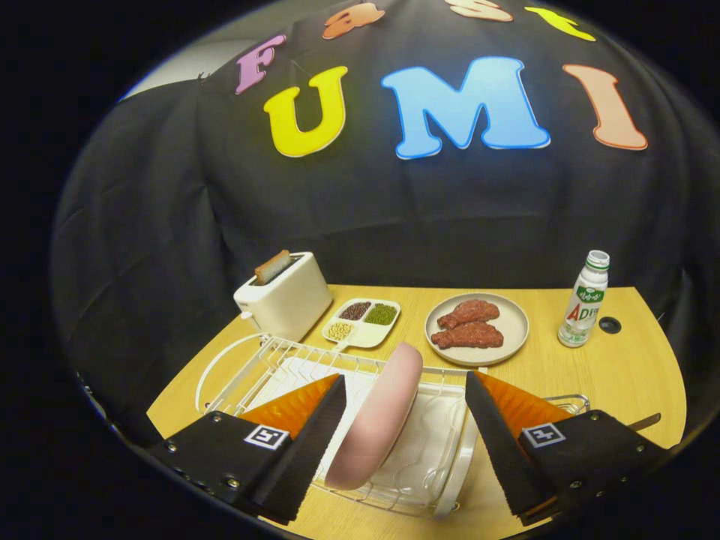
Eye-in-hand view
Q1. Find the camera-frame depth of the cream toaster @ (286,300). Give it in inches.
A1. 19.9

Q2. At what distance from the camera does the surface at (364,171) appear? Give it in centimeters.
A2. 58.7

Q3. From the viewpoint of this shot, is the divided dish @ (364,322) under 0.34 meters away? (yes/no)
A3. no

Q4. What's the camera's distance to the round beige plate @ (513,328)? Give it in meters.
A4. 0.380

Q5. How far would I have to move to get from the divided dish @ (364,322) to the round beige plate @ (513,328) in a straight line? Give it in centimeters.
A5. 31.3

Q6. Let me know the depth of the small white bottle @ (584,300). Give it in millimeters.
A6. 243

